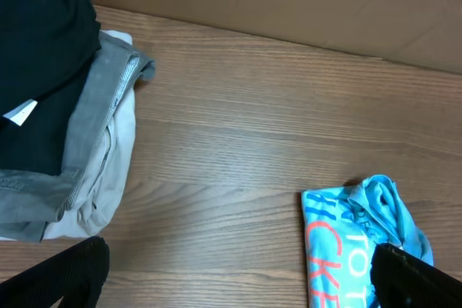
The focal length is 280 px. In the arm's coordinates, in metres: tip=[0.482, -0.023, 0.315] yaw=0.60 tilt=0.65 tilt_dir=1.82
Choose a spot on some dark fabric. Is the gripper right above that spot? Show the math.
Dark fabric: pixel (32, 37)
Where the gripper would land: (184, 209)
Gap right in the picture ≈ -0.152 m
Gap up in the picture ≈ 0.162 m
Picture right, in the arm's axes = (cos(yaw), sin(yaw)) = (cos(0.60), sin(0.60)) = (0.825, 0.565)
Picture up, in the arm's axes = (-sin(yaw), cos(yaw)) = (-0.565, 0.825)
Move = gap right * picture right + gap up * picture up = -0.152 * (0.825, 0.565) + 0.162 * (-0.565, 0.825) = (-0.217, 0.048) m
New position = tip + move = (0.482, -0.023) + (-0.217, 0.048) = (0.265, 0.025) m
Distance to move = sqrt((-0.217)^2 + 0.048^2) = 0.222 m
Lined up (within 0.02 m)? 0.222 >= 0.02, so no
